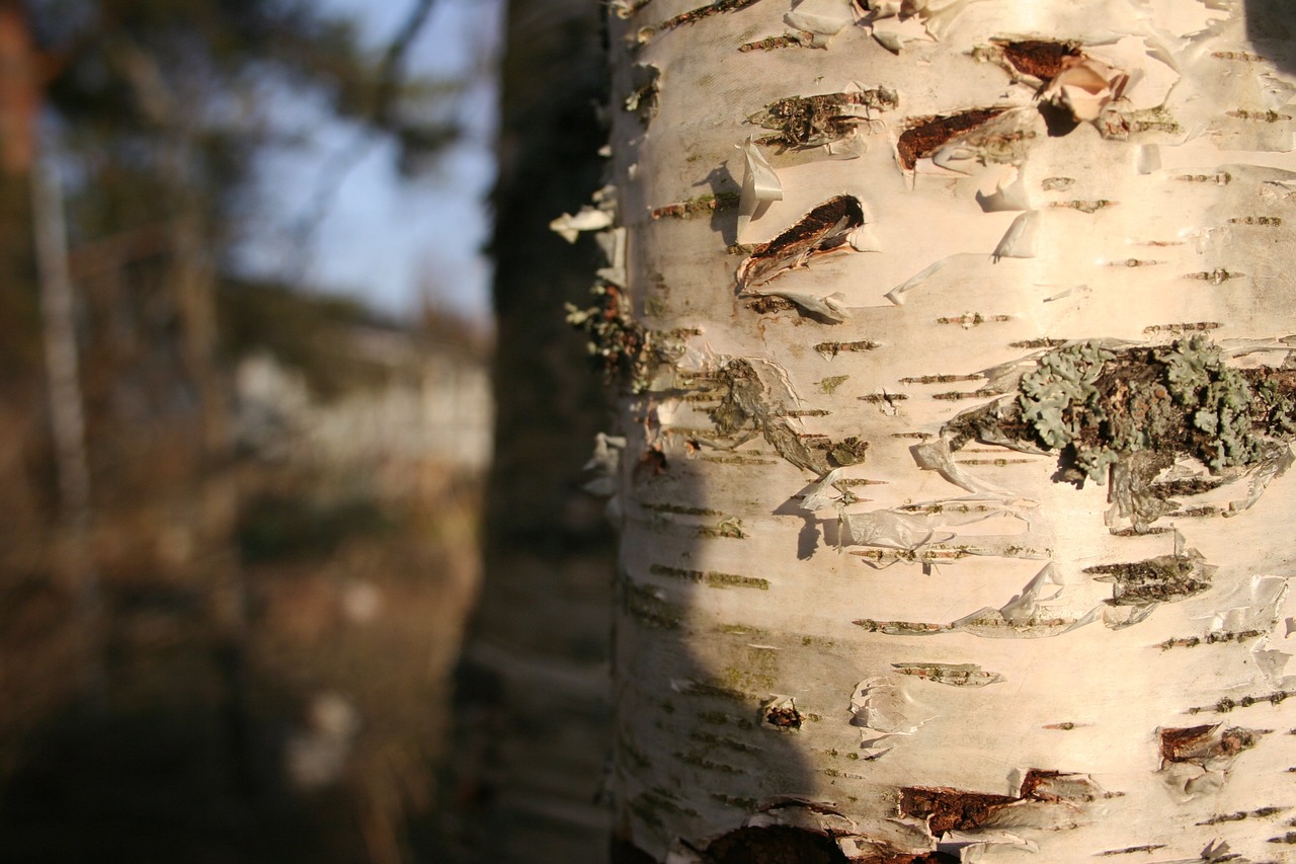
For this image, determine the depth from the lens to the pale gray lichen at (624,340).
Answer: I'd estimate 33.0 centimeters.
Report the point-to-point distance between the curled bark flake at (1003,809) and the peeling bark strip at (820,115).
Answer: They're about 18.7 centimeters apart.
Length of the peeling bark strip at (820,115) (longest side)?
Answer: 4.0 centimeters.
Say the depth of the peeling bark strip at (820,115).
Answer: The depth is 27.4 centimeters.
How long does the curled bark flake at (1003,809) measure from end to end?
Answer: Somewhere around 5.4 centimeters.
